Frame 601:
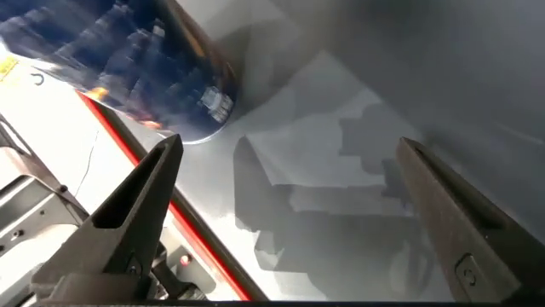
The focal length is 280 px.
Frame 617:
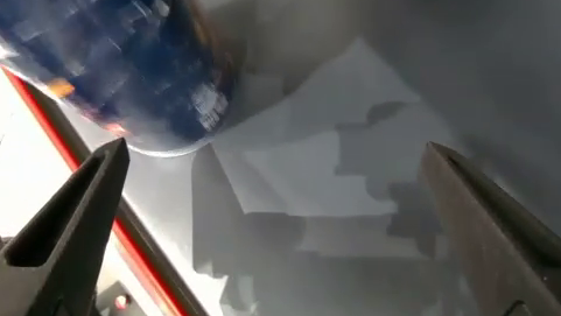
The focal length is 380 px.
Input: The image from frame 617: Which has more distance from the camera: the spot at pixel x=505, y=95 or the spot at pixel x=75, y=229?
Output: The spot at pixel x=505, y=95
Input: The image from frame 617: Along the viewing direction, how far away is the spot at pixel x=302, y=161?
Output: 19.9 cm
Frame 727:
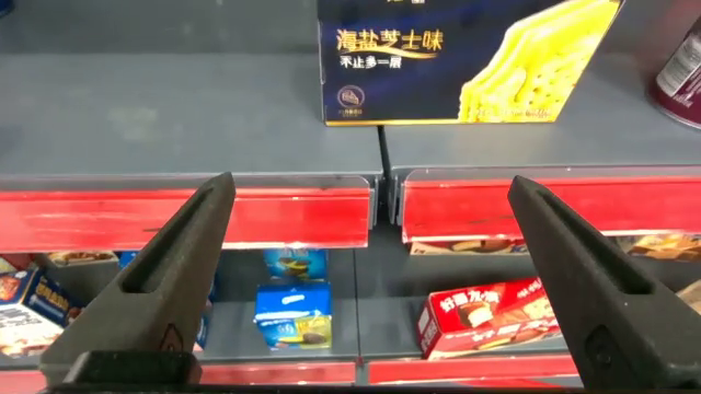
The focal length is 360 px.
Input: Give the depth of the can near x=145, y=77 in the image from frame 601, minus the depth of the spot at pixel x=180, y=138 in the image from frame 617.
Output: -5.8 cm
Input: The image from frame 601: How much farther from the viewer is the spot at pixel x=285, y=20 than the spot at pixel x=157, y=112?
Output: 6.6 cm
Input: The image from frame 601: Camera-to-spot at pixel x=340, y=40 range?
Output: 19.4 cm
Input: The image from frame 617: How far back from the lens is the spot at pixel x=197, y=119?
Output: 16.2 cm
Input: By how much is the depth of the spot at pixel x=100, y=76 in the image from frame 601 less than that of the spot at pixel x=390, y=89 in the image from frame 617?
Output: 10.8 cm
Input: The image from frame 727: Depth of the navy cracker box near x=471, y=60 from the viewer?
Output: 21.3 cm
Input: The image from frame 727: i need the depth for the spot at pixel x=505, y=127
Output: 24.7 cm
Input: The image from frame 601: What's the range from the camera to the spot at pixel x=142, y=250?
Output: 8.3 cm
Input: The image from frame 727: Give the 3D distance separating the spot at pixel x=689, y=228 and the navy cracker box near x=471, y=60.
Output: 19.4 cm
